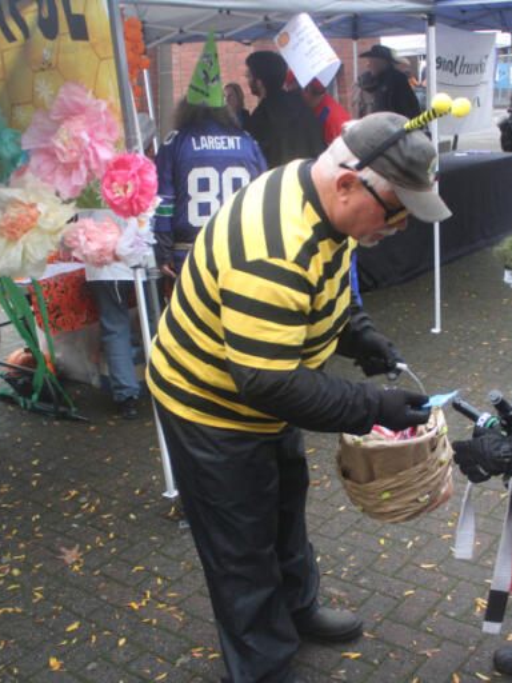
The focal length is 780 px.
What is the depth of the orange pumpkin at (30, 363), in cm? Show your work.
Endpoints: (6, 358), (55, 368)
Physical span ≈ 35.8 cm
Span in the image = sqrt((55 - 6)^2 + (368 - 358)^2) = 50 px
Distance from the camera = focal length * physical span / span in the image = 780 * 35.8 / 50 = 558.5 cm
